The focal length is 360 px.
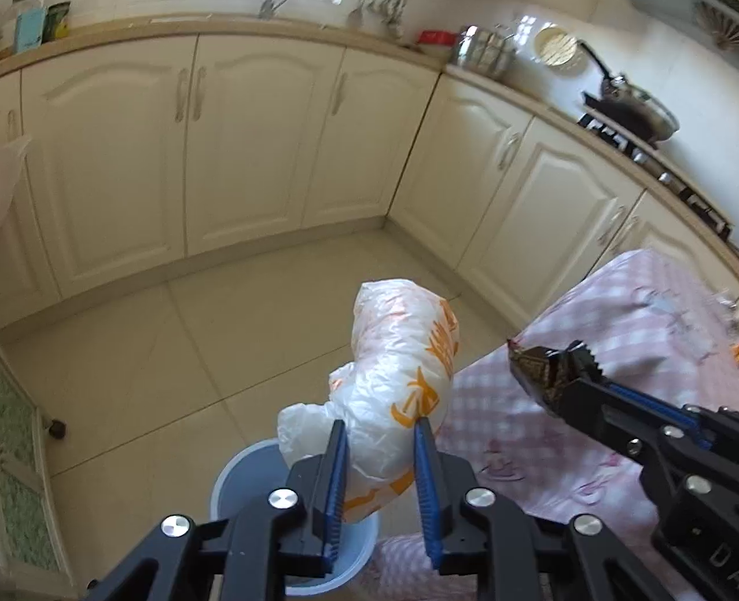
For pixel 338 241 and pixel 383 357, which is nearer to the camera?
pixel 383 357

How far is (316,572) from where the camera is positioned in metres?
0.060

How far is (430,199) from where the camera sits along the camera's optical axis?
133.5 cm

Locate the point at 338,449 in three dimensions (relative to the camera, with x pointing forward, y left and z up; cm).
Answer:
(9.7, 0.9, -4.3)

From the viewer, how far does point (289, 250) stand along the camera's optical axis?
1.294m

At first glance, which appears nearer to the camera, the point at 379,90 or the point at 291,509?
the point at 291,509

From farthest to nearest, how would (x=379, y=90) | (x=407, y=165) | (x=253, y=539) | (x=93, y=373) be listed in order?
(x=407, y=165) > (x=379, y=90) > (x=93, y=373) > (x=253, y=539)

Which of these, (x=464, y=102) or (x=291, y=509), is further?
(x=464, y=102)

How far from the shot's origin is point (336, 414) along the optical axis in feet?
0.377

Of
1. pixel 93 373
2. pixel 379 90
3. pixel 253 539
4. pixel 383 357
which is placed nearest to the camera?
pixel 253 539

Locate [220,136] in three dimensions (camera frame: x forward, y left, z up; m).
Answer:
(0.821, 0.394, 0.446)

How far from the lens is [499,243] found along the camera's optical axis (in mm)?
1161

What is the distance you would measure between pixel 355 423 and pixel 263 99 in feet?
3.160

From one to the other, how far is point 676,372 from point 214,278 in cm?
116.7

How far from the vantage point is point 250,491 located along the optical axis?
504 millimetres

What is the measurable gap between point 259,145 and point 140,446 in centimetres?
84.3

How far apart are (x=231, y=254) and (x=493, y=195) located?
903mm

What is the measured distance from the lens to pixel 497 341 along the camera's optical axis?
4.038 feet

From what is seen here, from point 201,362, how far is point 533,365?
895mm

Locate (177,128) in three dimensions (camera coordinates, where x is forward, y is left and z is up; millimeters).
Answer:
(725, 476, 442)

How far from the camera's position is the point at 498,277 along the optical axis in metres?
1.202

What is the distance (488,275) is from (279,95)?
0.910m

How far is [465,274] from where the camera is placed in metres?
1.310
